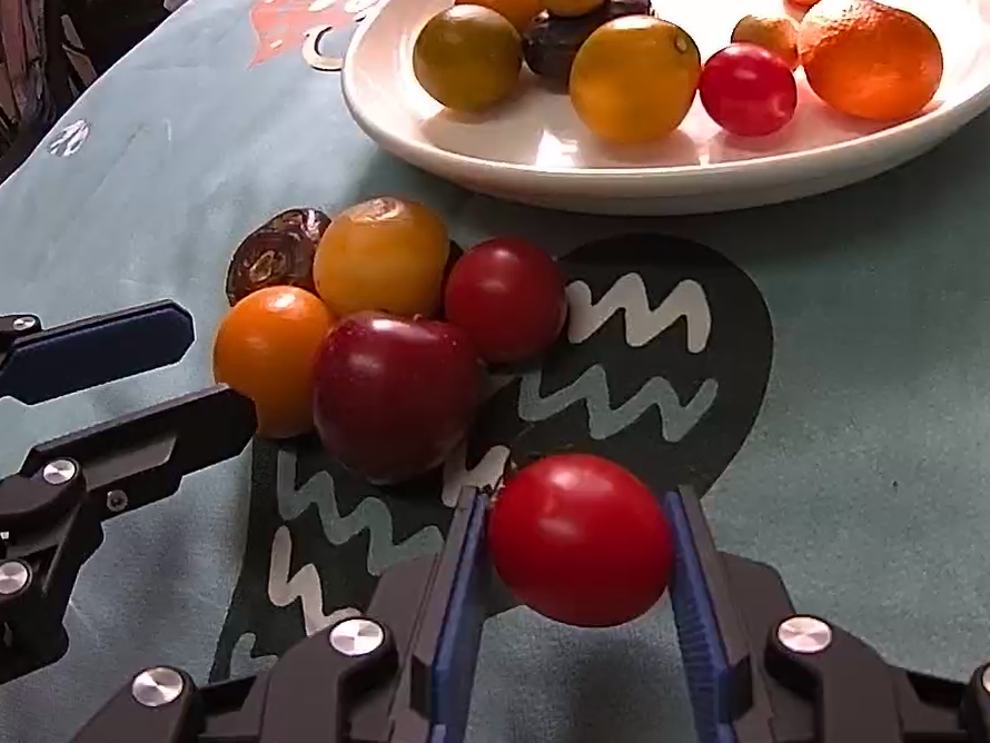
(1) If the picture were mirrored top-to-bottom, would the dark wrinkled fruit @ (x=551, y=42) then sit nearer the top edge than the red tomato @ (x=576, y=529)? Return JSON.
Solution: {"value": "no"}
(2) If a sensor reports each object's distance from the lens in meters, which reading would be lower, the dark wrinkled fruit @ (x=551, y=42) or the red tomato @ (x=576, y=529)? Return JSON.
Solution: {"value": "the red tomato"}
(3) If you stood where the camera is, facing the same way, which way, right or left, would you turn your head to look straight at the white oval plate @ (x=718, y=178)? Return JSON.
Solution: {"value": "right"}
